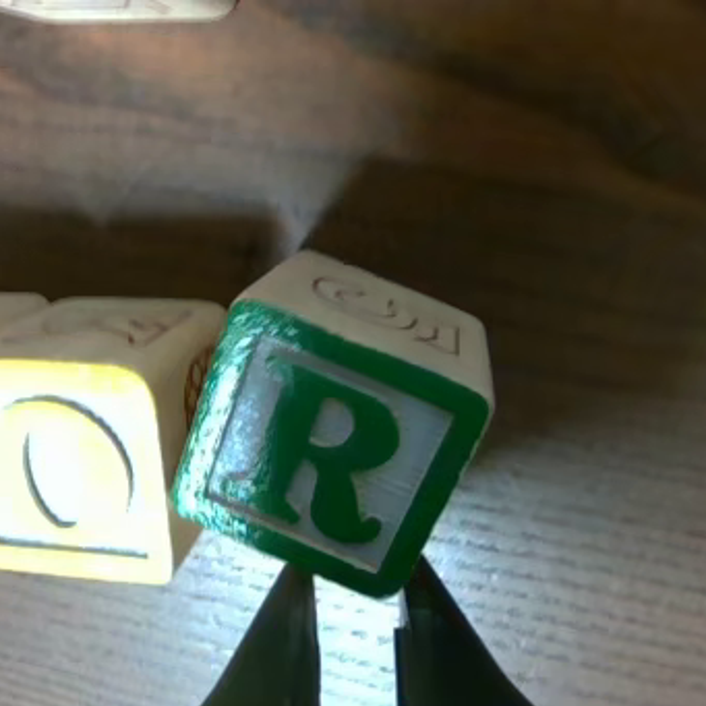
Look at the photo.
Approaching the block located at (346, 404): gripper up or down in frame?
Up

The block located at (346, 404) is the target. Which way does the cube located at (65, 394) have to move in the image to reach it, right or left?
Right

Down or up — which way should the gripper shift in the frame to approach the cube located at (65, 394)?
Up

